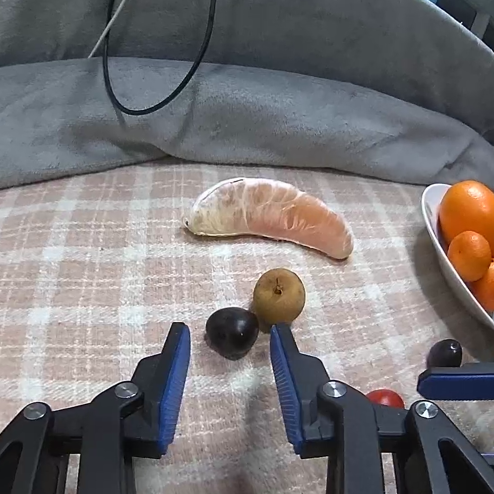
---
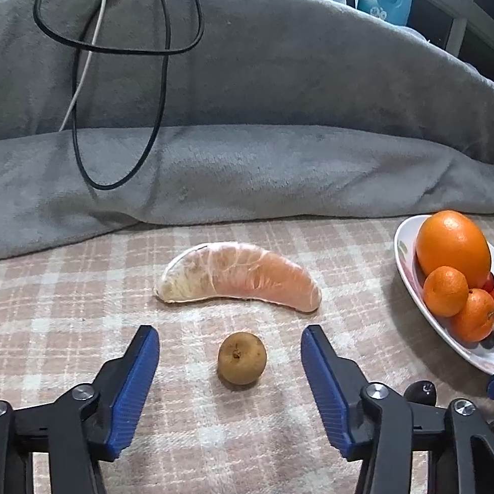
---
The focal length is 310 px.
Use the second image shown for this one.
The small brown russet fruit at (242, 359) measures 2.5cm across.
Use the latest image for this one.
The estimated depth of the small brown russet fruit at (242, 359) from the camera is 15.0cm.
